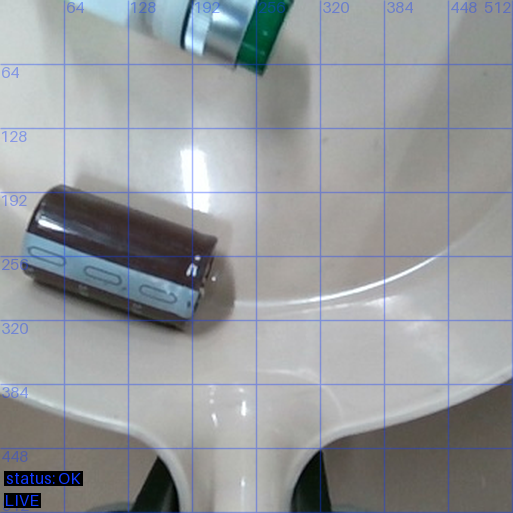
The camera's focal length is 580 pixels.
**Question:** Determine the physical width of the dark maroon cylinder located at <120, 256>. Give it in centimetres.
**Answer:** roughly 4.3 cm

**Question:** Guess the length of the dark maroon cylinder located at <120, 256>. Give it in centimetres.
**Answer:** Around 7.6 cm long.

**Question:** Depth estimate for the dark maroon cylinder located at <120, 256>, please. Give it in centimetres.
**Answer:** Somewhere near 24.1 cm.

